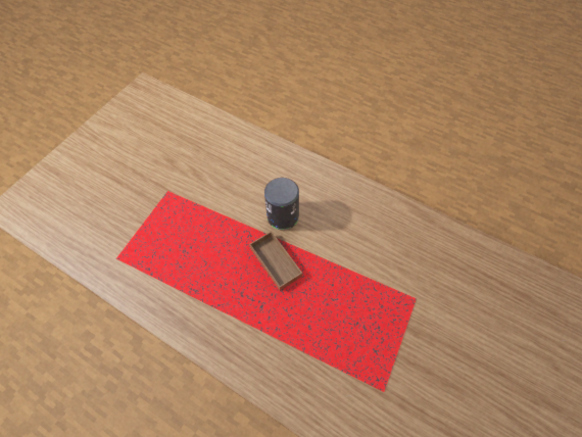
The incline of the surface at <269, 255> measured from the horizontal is 0°.
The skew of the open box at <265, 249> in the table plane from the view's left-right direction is 56°.
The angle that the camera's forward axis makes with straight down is 30°.
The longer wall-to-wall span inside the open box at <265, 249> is 12 centimetres.
